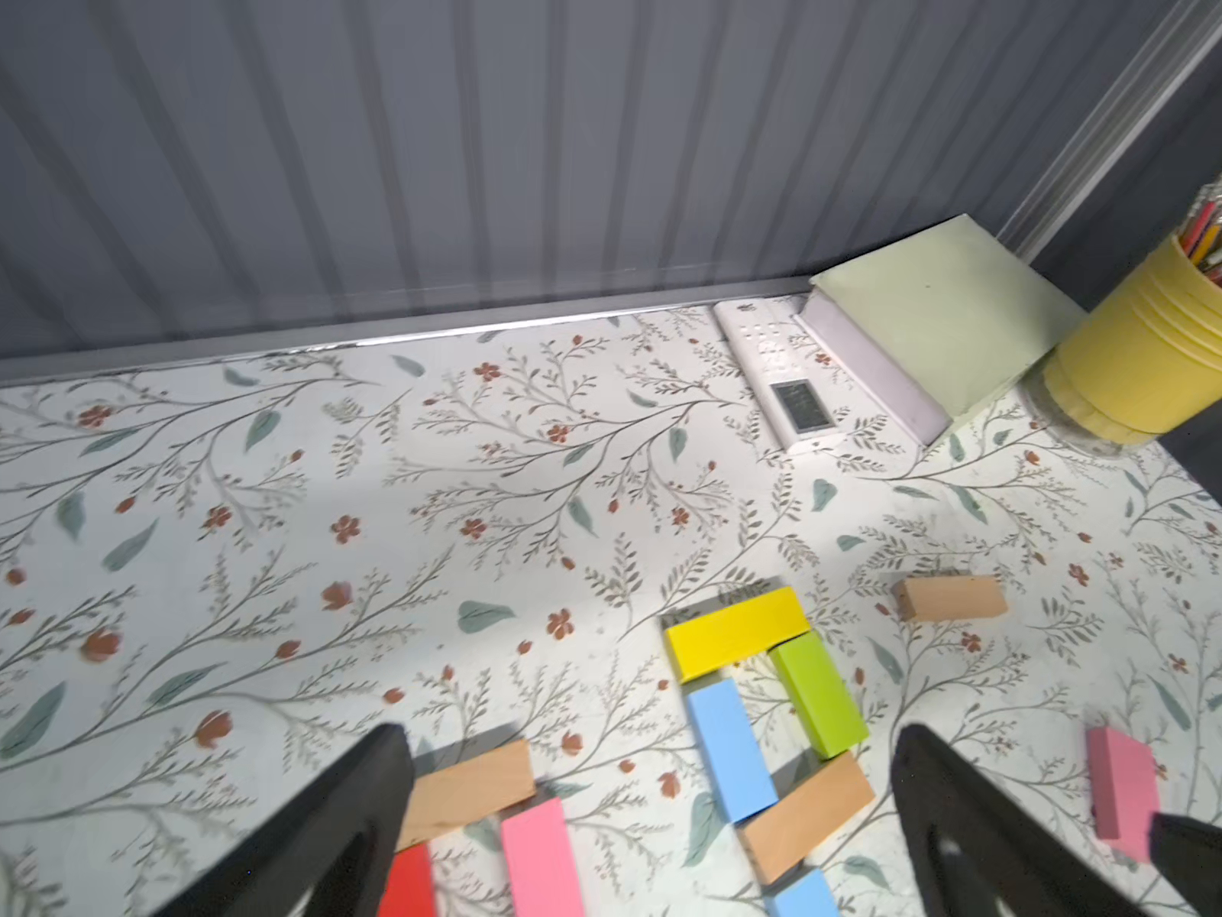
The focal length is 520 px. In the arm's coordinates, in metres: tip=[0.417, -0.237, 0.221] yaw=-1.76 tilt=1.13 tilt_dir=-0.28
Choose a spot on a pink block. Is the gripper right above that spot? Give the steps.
Pink block: pixel (535, 832)
Where the gripper would land: (568, 824)
Gap right in the picture: about -0.016 m
Gap up in the picture: about -0.003 m
Picture right, in the arm's axes = (cos(yaw), sin(yaw)) = (cos(-1.76), sin(-1.76)) = (-0.188, -0.982)
Picture up, in the arm's axes = (-sin(yaw), cos(yaw)) = (0.982, -0.188)
Move = gap right * picture right + gap up * picture up = -0.016 * (-0.188, -0.982) + (-0.003) * (0.982, -0.188) = (0.000, 0.016) m
Goal = tip + move = (0.417, -0.237) + (0.000, 0.016) = (0.417, -0.221) m
Distance to move = sqrt(0.000^2 + 0.016^2) = 0.016 m
Lined up (within 0.02 m)? 0.016 < 0.02, so yes
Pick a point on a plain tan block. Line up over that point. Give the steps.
Plain tan block: pixel (483, 785)
Where the gripper would land: (568, 824)
Gap right in the picture: about -0.042 m
Gap up in the picture: about 0.014 m
Picture right, in the arm's axes = (cos(yaw), sin(yaw)) = (cos(-1.76), sin(-1.76)) = (-0.188, -0.982)
Picture up, in the arm's axes = (-sin(yaw), cos(yaw)) = (0.982, -0.188)
Move = gap right * picture right + gap up * picture up = -0.042 * (-0.188, -0.982) + 0.014 * (0.982, -0.188) = (0.022, 0.039) m
Goal = tip + move = (0.417, -0.237) + (0.022, 0.039) = (0.439, -0.198) m
Distance to move = sqrt(0.022^2 + 0.039^2) = 0.045 m
Lined up already (within 0.02 m)? 0.045 >= 0.02, so no
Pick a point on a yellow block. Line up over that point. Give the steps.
Yellow block: pixel (738, 632)
Where the gripper would land: (568, 824)
Gap right in the picture: about 0.093 m
Gap up in the picture: about 0.092 m
Picture right, in the arm's axes = (cos(yaw), sin(yaw)) = (cos(-1.76), sin(-1.76)) = (-0.188, -0.982)
Picture up, in the arm's axes = (-sin(yaw), cos(yaw)) = (0.982, -0.188)
Move = gap right * picture right + gap up * picture up = 0.093 * (-0.188, -0.982) + 0.092 * (0.982, -0.188) = (0.073, -0.109) m
Goal = tip + move = (0.417, -0.237) + (0.073, -0.109) = (0.490, -0.346) m
Distance to move = sqrt(0.073^2 + (-0.109)^2) = 0.131 m
Lined up already (within 0.02 m)? 0.131 >= 0.02, so no
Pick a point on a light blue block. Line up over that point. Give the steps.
Light blue block: pixel (718, 711)
Where the gripper would land: (568, 824)
Gap right in the picture: about 0.077 m
Gap up in the picture: about 0.049 m
Picture right, in the arm's axes = (cos(yaw), sin(yaw)) = (cos(-1.76), sin(-1.76)) = (-0.188, -0.982)
Picture up, in the arm's axes = (-sin(yaw), cos(yaw)) = (0.982, -0.188)
Move = gap right * picture right + gap up * picture up = 0.077 * (-0.188, -0.982) + 0.049 * (0.982, -0.188) = (0.034, -0.085) m
Goal = tip + move = (0.417, -0.237) + (0.034, -0.085) = (0.451, -0.322) m
Distance to move = sqrt(0.034^2 + (-0.085)^2) = 0.092 m
Lined up already (within 0.02 m)? 0.092 >= 0.02, so no
